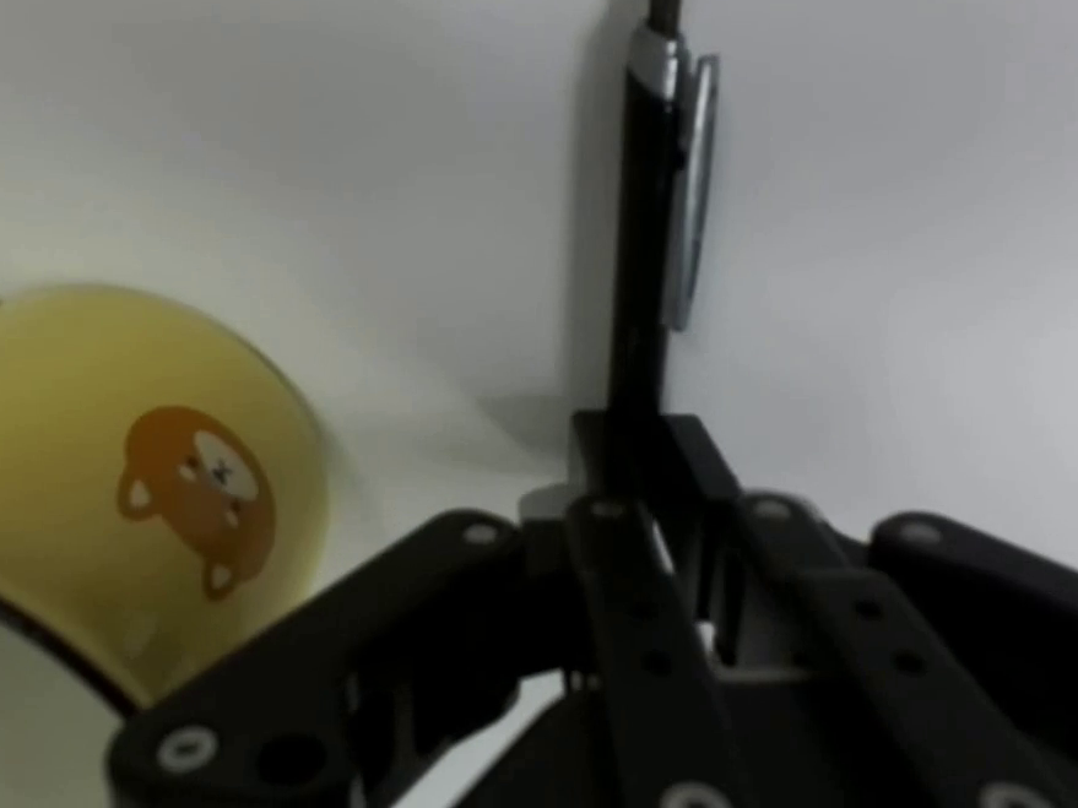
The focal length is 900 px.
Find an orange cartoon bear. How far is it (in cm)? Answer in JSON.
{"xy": [194, 494], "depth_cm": 13.5}
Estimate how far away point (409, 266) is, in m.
0.17
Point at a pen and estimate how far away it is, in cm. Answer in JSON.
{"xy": [646, 233], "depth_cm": 15.4}
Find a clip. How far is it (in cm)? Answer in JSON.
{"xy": [695, 195], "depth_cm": 15.3}
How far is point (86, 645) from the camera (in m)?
0.10
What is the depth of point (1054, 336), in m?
0.16
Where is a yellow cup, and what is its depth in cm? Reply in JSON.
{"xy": [60, 416], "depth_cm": 13.1}
